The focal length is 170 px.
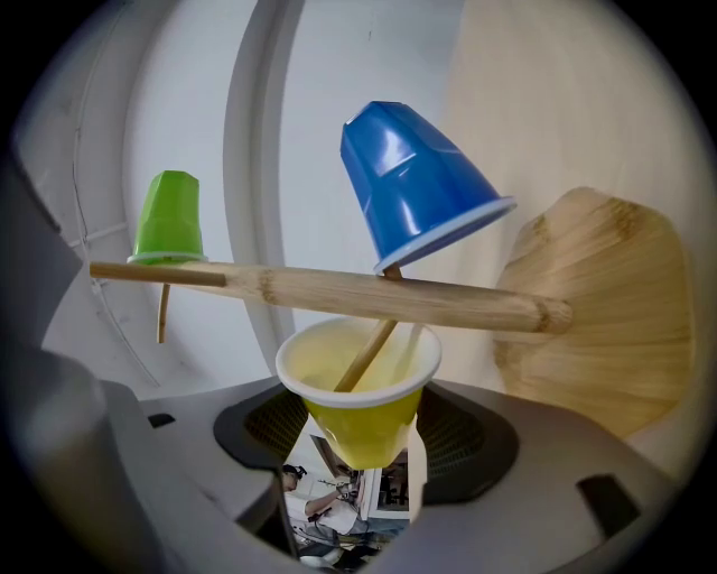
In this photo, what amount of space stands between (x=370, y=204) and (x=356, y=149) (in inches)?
1.14

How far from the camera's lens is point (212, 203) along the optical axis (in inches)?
19.65

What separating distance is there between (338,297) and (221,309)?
1.022 metres

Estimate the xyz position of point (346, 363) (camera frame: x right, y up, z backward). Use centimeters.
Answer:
(-0.9, -5.0, -10.7)

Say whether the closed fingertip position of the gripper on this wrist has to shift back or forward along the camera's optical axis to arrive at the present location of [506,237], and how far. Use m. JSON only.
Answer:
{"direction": "forward", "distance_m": 0.033}

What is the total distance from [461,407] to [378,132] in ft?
0.397

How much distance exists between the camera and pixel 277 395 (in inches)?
2.66

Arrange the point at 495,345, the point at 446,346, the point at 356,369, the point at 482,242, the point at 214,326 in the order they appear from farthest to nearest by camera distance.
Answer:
the point at 214,326 > the point at 446,346 > the point at 482,242 > the point at 495,345 > the point at 356,369

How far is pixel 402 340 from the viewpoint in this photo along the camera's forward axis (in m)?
0.101

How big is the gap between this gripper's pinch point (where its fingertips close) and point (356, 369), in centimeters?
1.7

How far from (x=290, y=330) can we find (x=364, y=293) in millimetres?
987

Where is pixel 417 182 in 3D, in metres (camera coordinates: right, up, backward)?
(0.020, 0.037, -0.051)

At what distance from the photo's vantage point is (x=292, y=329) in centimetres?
92.6

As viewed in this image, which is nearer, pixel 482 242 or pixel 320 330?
pixel 320 330

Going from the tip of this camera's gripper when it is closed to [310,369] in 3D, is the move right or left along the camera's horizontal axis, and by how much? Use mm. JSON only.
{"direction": "left", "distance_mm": 24}

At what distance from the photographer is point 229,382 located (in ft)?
4.110

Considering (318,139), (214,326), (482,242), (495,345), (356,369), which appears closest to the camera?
(356,369)

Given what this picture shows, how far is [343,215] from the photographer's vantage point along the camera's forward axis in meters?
0.613

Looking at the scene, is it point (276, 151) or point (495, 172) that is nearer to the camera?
point (495, 172)

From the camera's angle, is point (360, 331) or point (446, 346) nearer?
point (360, 331)

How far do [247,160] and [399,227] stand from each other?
0.847 m

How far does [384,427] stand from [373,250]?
0.625 meters

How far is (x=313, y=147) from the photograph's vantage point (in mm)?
505

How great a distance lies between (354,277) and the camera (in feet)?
0.237

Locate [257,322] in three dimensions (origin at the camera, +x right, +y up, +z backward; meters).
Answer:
(-0.539, -0.174, -0.793)

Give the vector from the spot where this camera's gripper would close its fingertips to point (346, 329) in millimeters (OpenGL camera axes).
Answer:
(-2, 27, -2)

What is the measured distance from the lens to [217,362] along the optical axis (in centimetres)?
109.5
